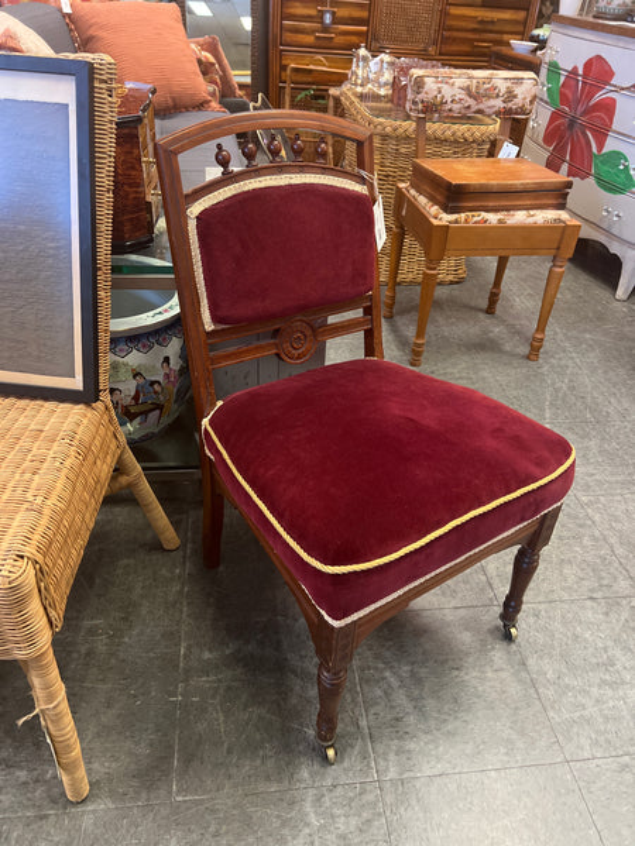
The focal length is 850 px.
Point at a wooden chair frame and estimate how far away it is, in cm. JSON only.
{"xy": [219, 358], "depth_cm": 131.4}
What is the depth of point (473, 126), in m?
2.331
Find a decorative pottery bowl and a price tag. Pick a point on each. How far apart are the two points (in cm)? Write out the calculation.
Decorative pottery bowl: pixel (147, 361), depth ≈ 152.2 cm
Price tag: pixel (380, 223), depth ≈ 142.6 cm
Gap in the image plane ≈ 46.9 cm
Depth gap = 152.2 - 142.6 = 9.6 cm
Total distance = sqrt(gap in the image plane^2 + depth gap^2) = sqrt(46.9^2 + 9.6^2) = 47.9 cm
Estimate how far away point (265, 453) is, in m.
1.163
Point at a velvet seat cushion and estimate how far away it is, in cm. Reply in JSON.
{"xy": [381, 475], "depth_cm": 110.8}
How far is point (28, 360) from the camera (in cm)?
118.8
